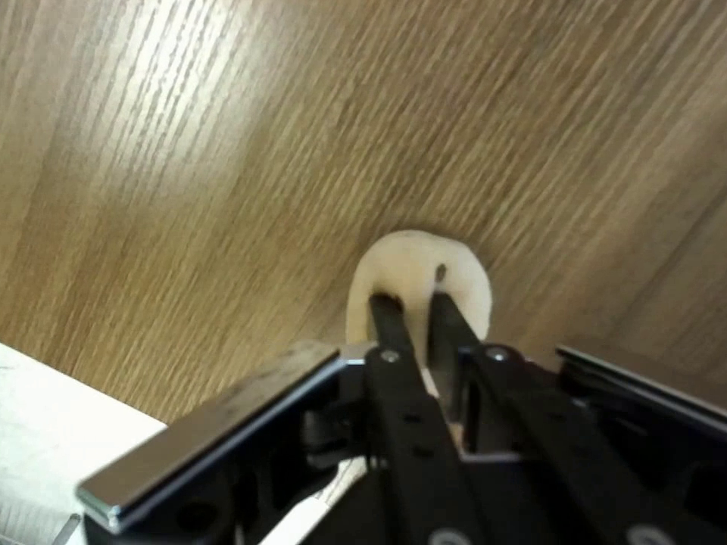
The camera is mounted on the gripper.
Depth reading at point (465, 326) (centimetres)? The depth is 14.8 centimeters.
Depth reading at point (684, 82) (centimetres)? The depth is 16.0 centimeters.
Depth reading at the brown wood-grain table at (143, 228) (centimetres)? The depth is 18.5 centimeters.
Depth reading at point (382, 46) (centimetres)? The depth is 16.1 centimeters.
